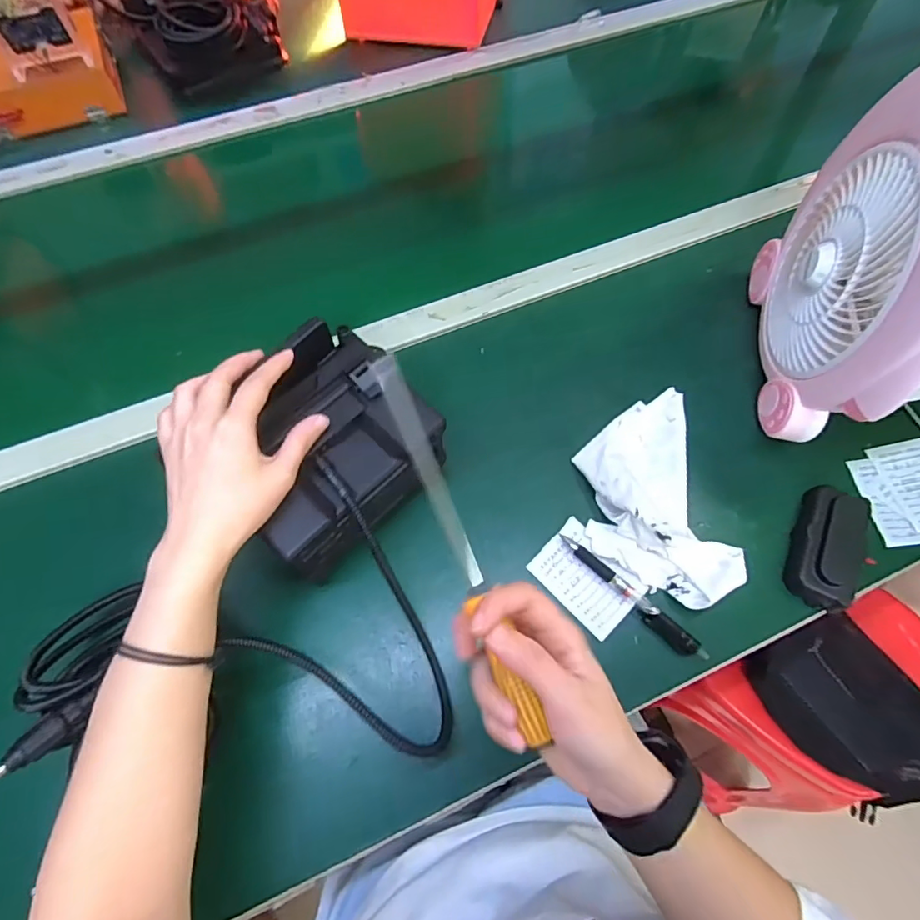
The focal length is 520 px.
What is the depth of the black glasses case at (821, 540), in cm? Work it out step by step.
Opposite edges: (838, 489), (814, 608)
Real span across the line of sight ≈ 10.7 cm
Apparent span = sqrt((838 - 814)^2 + (608 - 489)^2) = 121 px
Distance = focal length * real span / apparent span = 520 * 10.7 / 121 = 46.0 cm
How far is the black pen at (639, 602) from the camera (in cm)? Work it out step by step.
Opposite edges: (561, 538), (699, 653)
Real span across the line of sight ≈ 15.3 cm
Apparent span = sqrt((699 - 561)^2 + (653 - 538)^2) = 180 px
Distance = focal length * real span / apparent span = 520 * 15.3 / 180 = 44.2 cm
